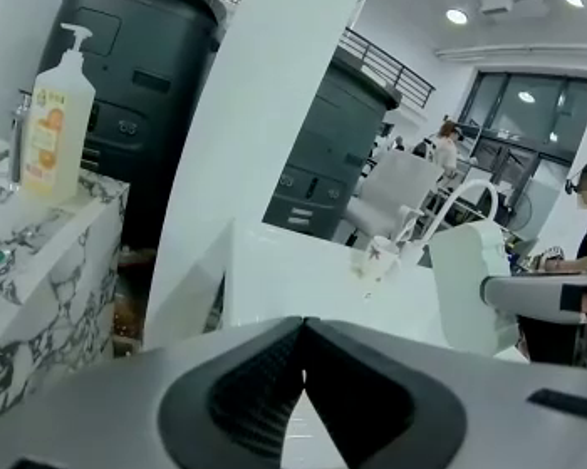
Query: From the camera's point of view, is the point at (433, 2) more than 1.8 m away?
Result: Yes.
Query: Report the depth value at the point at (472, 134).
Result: 5.27 m.
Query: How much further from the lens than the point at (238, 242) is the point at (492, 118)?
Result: 4.25 m.
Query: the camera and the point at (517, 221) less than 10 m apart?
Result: Yes.
